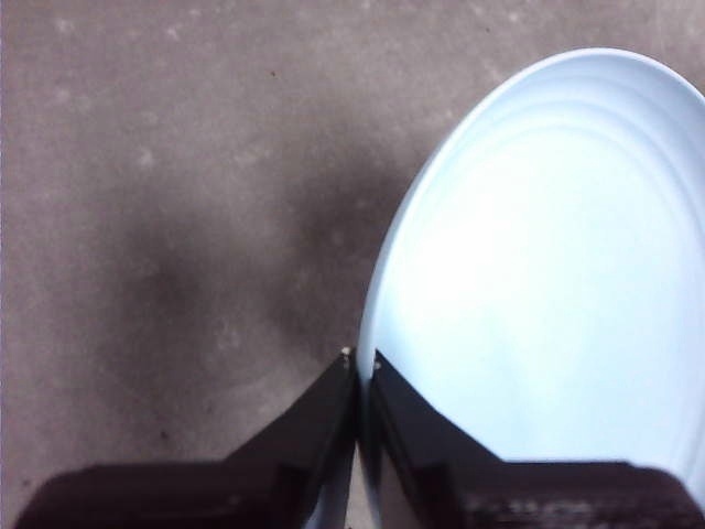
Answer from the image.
What's the front-to-back distance from pixel (x=45, y=263) to pixel (x=46, y=79), relative to the camera? Answer: 5.5 cm
Range to pixel (x=376, y=308)? Answer: 11.9 cm
Camera distance of pixel (x=262, y=434)? Answer: 8.8 cm
From the camera's point of view, which is nearer: pixel (x=282, y=157) or pixel (x=532, y=249)? Answer: Pixel (x=532, y=249)
In this picture, how far from the camera is pixel (x=607, y=31)? Answer: 55.4 cm
Could you tell me how far apart pixel (x=607, y=31) and pixel (x=376, y=308) really are? Answer: 57.7 cm
Length of the straight line joining pixel (x=45, y=263) and pixel (x=532, y=249)? Answer: 30.9 cm
Tell me the distance between pixel (x=46, y=79) and pixel (x=282, y=157). Answer: 18.8 cm
